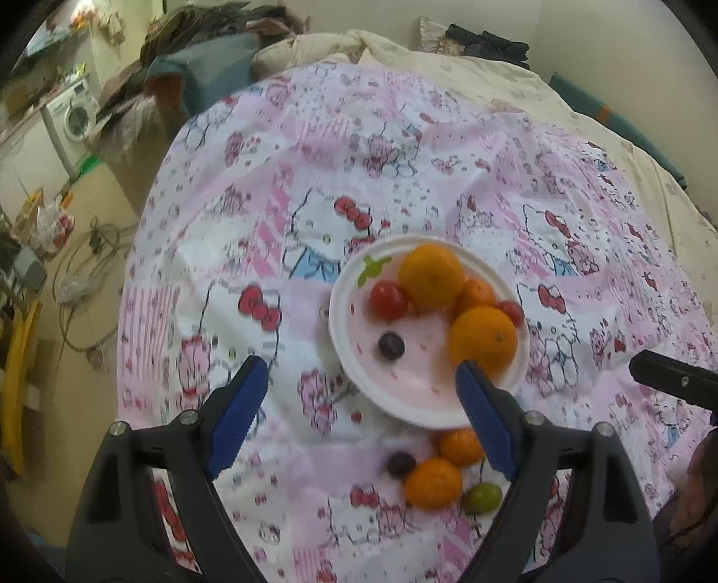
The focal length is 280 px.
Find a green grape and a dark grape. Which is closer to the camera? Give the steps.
Green grape: at (483, 498), depth: about 15.7 cm
Dark grape: at (391, 344), depth: about 23.1 cm
Comparison: 15.7 < 23.1
Closer to the camera: green grape
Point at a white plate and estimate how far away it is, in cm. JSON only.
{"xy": [341, 332], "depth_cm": 22.5}
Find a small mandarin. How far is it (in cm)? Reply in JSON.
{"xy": [476, 294], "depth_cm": 24.8}
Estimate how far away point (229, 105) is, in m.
0.300
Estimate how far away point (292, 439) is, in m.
0.187
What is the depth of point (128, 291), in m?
0.222
